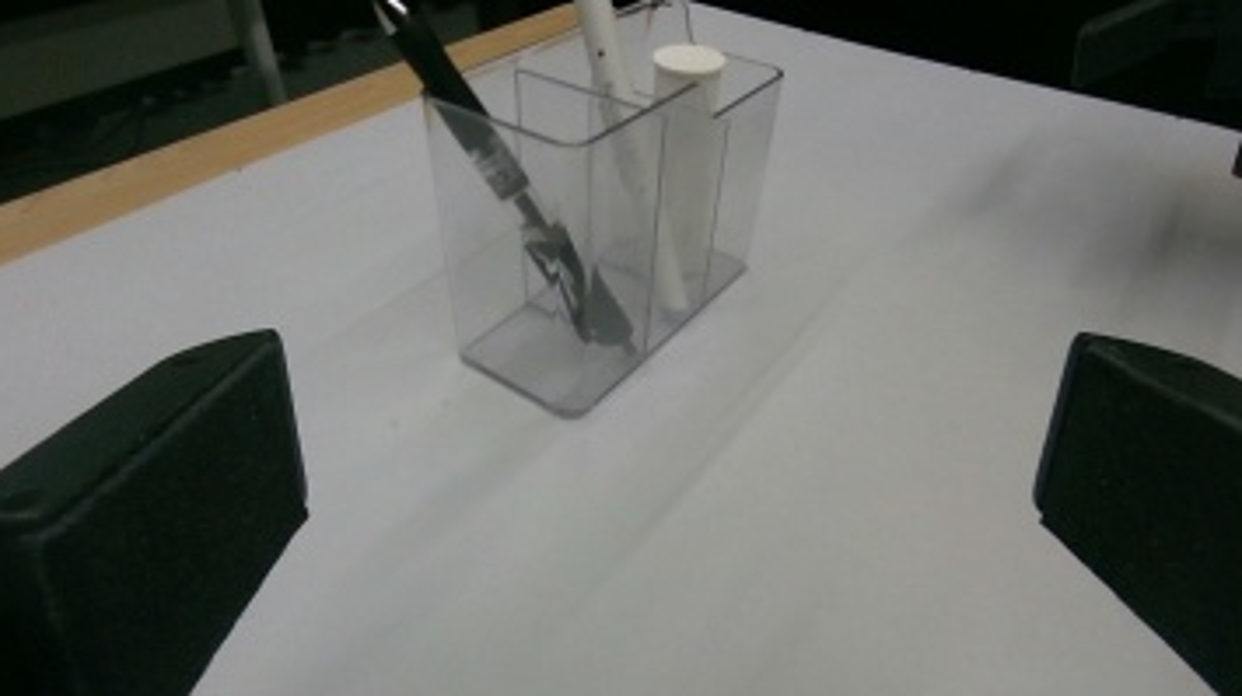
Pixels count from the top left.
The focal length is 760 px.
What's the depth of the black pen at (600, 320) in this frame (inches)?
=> ~9.8 in
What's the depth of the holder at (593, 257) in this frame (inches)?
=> ~9.0 in
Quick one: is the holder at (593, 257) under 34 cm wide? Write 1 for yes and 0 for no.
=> 1
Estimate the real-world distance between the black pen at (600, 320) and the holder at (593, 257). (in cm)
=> ~2.7 cm
